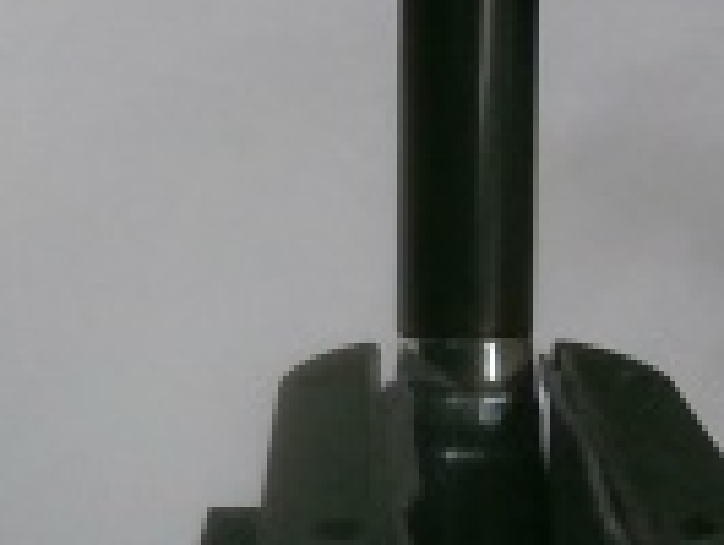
the spot at 476,62 vs the spot at 62,133 farther: the spot at 62,133
more distant: the spot at 144,433 or the makeup brush at 470,73: the spot at 144,433
the spot at 269,160 depth (from camera): 38.5cm
the spot at 144,433 ↔ the makeup brush at 470,73 distance: 21.3cm
